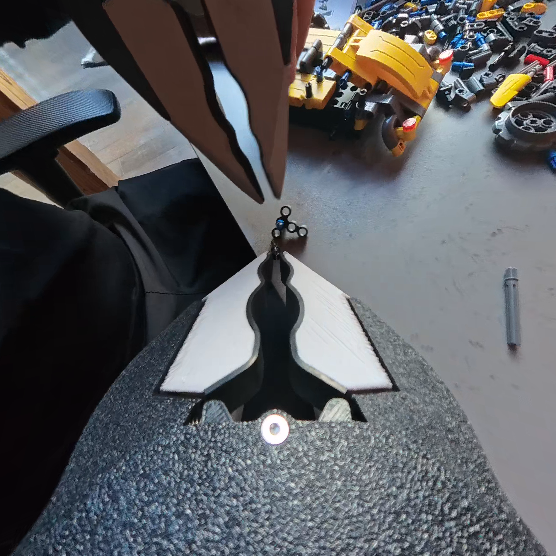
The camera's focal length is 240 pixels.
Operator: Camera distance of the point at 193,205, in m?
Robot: about 0.341m
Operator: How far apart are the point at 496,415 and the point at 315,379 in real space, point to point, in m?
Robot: about 0.113m
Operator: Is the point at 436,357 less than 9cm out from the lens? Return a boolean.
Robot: false
